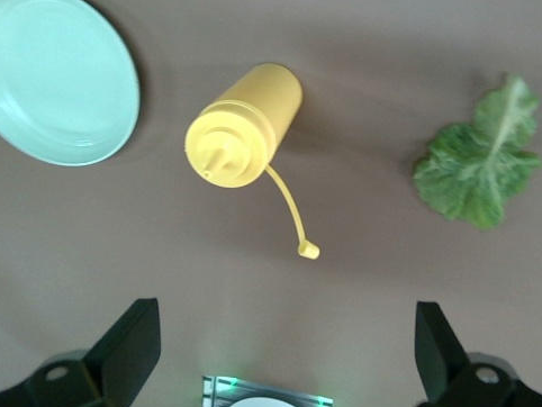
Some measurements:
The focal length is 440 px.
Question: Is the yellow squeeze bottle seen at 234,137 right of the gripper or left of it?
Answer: left

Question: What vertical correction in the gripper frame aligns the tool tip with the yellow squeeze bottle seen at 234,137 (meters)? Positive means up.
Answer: 0.054

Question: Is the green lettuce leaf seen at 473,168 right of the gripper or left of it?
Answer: right

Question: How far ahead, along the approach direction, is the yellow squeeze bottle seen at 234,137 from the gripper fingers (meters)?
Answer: 0.150

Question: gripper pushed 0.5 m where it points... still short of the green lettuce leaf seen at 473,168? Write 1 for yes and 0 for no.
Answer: 0

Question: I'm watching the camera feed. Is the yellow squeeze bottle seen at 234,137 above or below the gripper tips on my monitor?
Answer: above

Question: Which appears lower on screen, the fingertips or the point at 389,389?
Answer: the point at 389,389

